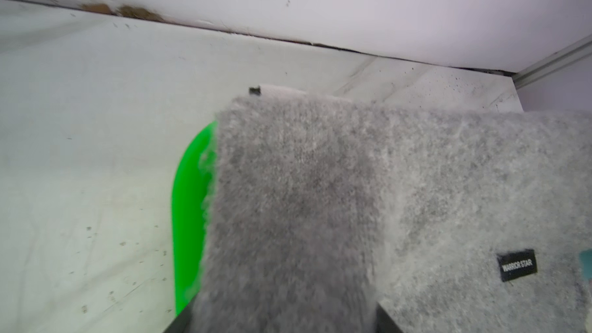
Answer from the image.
Question: Align with the grey felt scarf: left or right?
Answer: Right.

Question: How far is it, along the gripper's heading, from the fingertips to the grey felt scarf?
Answer: 16 mm.

Question: Estimate how far the black label seen at (518, 264) sits to the left or right of the gripper tips.
Answer: Right 140 mm.

